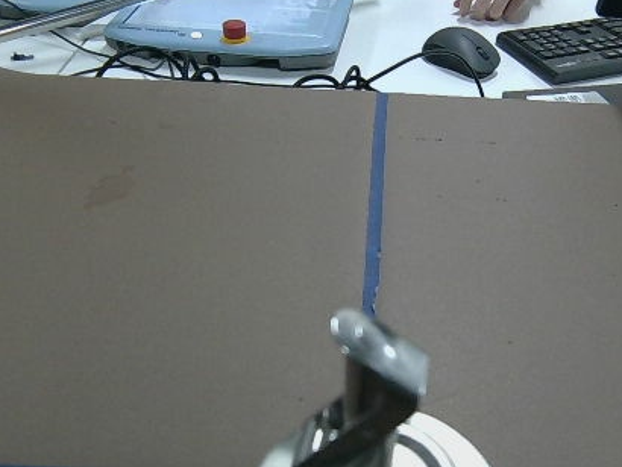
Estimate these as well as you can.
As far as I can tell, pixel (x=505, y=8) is 1033 mm from the camera.
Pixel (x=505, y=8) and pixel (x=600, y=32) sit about 145 mm from each other.
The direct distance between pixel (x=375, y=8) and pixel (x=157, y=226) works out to 697 mm.
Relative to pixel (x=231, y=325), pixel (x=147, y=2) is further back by 582 mm.
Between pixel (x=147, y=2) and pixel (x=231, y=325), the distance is 707 mm.
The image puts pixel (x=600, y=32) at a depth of 959 mm.
